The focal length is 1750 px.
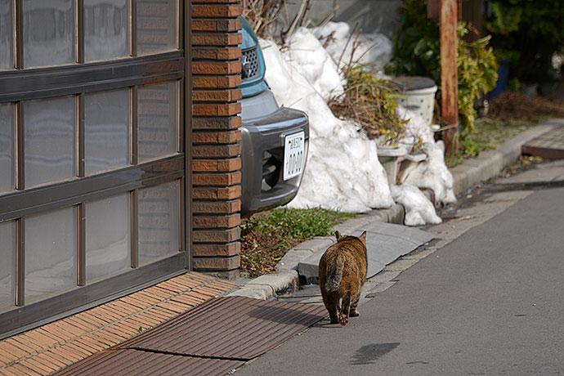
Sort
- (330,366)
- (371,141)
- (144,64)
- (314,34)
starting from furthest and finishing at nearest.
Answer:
1. (314,34)
2. (371,141)
3. (144,64)
4. (330,366)

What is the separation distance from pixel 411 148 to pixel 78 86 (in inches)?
385

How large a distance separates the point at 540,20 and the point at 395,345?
2276 centimetres

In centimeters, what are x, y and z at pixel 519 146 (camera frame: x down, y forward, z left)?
(-60, 2517, -343)

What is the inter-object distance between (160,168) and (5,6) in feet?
8.85

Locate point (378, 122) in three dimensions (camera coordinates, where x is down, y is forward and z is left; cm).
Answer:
(-72, 1898, -105)

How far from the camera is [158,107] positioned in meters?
11.4

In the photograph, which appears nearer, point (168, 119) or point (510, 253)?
point (168, 119)

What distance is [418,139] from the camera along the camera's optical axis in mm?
19953

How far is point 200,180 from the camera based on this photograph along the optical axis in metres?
12.0

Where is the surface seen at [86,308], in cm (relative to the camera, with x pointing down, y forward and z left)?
(72, 1035, 116)

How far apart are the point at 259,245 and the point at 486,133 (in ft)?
43.7

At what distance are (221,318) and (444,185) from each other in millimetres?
8812

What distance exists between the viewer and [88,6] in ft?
32.8

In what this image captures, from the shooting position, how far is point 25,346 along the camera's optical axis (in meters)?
9.20

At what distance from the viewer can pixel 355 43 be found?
21.2m

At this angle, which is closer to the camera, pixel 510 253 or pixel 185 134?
pixel 185 134

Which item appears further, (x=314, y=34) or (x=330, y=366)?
(x=314, y=34)

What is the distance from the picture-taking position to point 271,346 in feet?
32.4

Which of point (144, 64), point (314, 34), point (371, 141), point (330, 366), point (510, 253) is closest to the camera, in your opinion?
point (330, 366)

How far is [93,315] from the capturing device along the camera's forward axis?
1033cm

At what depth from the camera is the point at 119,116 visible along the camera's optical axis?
35.0ft

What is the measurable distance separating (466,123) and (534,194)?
11.0 feet
